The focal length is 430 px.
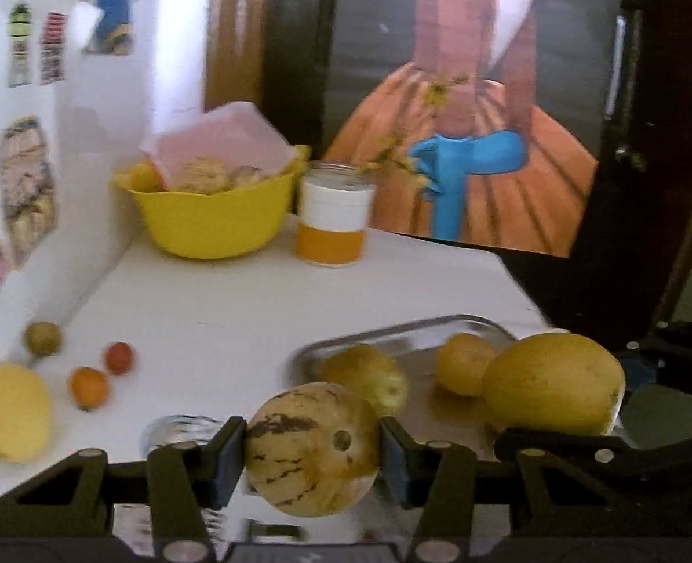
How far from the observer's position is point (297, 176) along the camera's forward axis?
18.01 inches

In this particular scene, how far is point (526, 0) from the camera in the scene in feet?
2.151

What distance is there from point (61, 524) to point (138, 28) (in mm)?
534

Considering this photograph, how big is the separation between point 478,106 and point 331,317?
585 mm

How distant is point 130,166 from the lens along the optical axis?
45.6 cm

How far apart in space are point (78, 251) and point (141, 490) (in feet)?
1.116

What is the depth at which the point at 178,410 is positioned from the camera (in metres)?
0.264

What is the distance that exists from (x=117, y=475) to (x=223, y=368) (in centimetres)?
23.1

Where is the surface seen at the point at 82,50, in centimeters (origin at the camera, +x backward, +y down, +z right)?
(-29.5, -21.7, -23.1)

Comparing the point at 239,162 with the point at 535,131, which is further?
the point at 535,131

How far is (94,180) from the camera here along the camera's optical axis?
37.0 centimetres

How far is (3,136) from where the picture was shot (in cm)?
20.5

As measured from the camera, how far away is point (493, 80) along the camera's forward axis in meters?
0.735

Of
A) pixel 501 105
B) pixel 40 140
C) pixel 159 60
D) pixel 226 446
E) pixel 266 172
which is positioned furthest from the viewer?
pixel 501 105

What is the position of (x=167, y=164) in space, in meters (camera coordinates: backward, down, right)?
(-0.390, -0.119, -0.174)

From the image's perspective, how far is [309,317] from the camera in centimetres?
39.2

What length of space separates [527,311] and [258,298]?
0.984 ft

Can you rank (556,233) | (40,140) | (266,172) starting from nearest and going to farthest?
(40,140) → (266,172) → (556,233)

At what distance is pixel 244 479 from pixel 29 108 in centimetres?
30.0

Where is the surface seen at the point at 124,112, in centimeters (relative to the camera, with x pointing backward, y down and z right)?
(-42.4, -20.3, -25.0)

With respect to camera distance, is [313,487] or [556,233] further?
[556,233]

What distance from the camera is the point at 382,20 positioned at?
675 mm

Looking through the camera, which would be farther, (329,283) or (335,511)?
(329,283)
